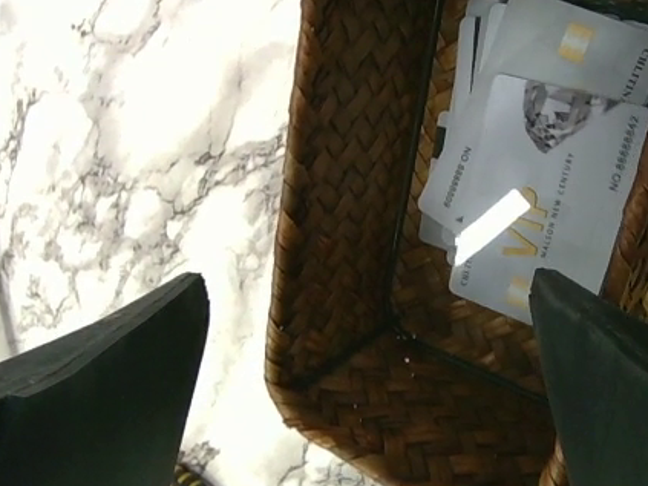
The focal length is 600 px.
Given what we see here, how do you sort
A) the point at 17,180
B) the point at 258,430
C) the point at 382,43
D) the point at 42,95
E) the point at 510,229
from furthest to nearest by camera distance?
the point at 17,180 > the point at 42,95 > the point at 258,430 > the point at 510,229 > the point at 382,43

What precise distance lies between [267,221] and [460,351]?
117 millimetres

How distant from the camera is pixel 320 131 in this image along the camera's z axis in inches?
7.11

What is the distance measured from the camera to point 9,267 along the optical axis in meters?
0.484

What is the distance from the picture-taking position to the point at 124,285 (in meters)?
0.397

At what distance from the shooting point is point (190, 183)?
33.2 centimetres

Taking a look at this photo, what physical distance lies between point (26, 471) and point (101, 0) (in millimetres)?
316

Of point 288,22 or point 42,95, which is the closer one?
point 288,22

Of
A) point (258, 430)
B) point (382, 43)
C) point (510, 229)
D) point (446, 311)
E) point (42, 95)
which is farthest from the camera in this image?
point (42, 95)

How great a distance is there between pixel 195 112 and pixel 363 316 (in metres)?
0.146

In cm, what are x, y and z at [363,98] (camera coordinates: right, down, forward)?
(1.3, -4.7, 19.4)

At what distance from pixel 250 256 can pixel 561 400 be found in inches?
8.54

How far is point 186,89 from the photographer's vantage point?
316 millimetres

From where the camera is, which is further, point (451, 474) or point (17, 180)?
point (17, 180)

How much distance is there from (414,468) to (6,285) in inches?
16.27

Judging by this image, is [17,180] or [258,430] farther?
[17,180]

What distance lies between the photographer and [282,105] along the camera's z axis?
0.279 metres

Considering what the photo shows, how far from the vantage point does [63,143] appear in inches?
15.67

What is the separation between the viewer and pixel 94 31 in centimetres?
34.9

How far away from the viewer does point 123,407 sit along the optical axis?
0.108 metres

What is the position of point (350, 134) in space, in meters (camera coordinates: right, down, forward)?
(0.009, -0.035, 0.195)

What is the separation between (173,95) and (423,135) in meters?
0.155

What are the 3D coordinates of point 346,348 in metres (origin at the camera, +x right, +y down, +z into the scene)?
(0.009, 0.041, 0.236)
